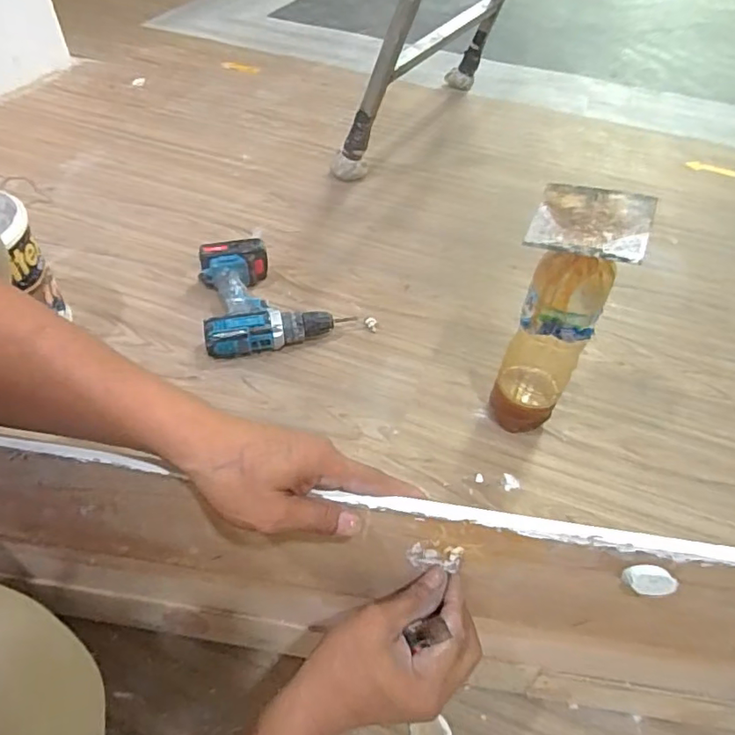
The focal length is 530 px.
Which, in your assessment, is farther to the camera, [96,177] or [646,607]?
[96,177]

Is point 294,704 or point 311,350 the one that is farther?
point 311,350

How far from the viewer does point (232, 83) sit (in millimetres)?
1384

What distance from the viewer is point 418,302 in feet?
2.95

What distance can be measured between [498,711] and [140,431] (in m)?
0.44

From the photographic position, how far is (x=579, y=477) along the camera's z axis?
68.5 centimetres

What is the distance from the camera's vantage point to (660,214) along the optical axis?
1102 mm

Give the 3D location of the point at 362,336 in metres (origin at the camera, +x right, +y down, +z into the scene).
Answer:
(-0.008, -0.049, 0.830)

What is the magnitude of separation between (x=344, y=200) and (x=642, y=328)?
1.981 feet

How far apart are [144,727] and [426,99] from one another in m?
1.44

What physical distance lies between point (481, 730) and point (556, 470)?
1.033 ft

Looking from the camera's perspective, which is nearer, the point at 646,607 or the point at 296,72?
the point at 646,607

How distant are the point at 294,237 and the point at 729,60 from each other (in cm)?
172.8

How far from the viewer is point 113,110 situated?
125.7 cm

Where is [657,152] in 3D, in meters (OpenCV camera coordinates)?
(0.696, -0.516, 1.273)

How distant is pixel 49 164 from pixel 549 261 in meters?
1.05

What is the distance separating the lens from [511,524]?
0.35 metres

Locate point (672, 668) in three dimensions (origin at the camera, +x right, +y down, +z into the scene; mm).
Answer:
(262, 259, 456)

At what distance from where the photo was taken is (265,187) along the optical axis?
1092mm

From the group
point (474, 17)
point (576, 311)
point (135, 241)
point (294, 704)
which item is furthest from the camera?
point (474, 17)

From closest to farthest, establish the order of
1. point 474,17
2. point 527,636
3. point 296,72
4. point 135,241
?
point 527,636
point 135,241
point 474,17
point 296,72

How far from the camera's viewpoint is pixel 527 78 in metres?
1.55

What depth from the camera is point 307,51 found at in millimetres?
1576
